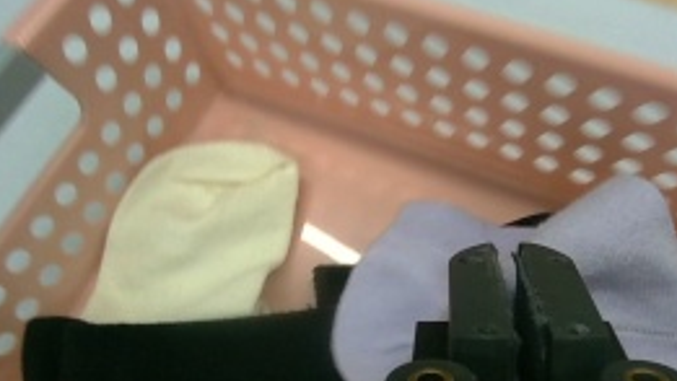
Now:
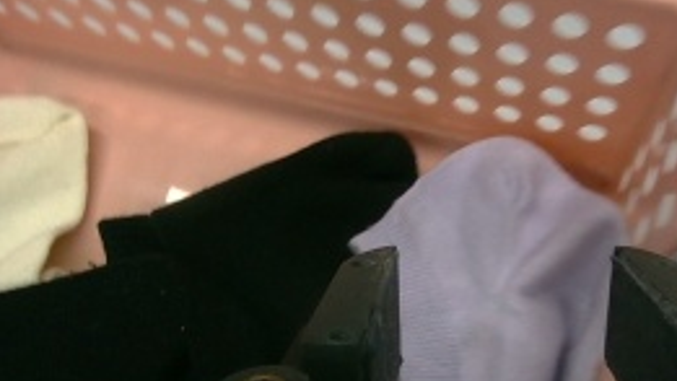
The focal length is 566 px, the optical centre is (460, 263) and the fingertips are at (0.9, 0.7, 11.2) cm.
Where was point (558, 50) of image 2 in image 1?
out of view
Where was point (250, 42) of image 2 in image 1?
[432, 111]
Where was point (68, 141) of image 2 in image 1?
[284, 187]
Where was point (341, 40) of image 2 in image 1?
[527, 124]
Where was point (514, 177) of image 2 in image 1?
out of view
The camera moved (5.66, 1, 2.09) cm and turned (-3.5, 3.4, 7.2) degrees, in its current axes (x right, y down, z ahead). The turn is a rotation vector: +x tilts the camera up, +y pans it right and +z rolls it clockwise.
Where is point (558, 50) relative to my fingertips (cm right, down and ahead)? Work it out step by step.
Match in image 1: out of view, so can't triangulate
Estimated depth ≈ 16.2 cm
Right of the camera = (x - centre x) × depth / focal length = (558 - 460) × 16.2 / 566 = 2.8 cm
Down from the camera = (y - centre y) × depth / focal length = (50 - 263) × 16.2 / 566 = -6.1 cm
From the fingertips = (right, down, depth) - fingertips = (2.8, -6.1, 16.2) - (0.9, 0.7, 11.2) = (1.9, -6.8, 5.0) cm
Between the fingers? no
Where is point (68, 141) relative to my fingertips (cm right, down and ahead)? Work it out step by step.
Match in image 1: (284, 187)
Lens distortion: small
With the camera's turn undone = (284, 187) rotated by (3.5, -3.4, -7.2) degrees = (234, 175)
Disparity in x = 234 - 68 = 166 px
Pixels from centre = 234 - 460 = -226 px
Depth = (focal length × move right - pixels from centre × move ahead) / disparity = (566 × 5.66 - (-226) × 2.09) / 166 = (3203.56 - (-472.34)) / 166 = 3675.9 / 166 = 22.1 cm
Right of the camera ≈ -15.5 cm
Down from the camera ≈ -4.8 cm
From the fingertips = (right, down, depth) - fingertips = (-15.5, -4.8, 22.1) - (0.9, 0.7, 11.2) = (-16.4, -5.5, 10.9) cm
Between the fingers? no
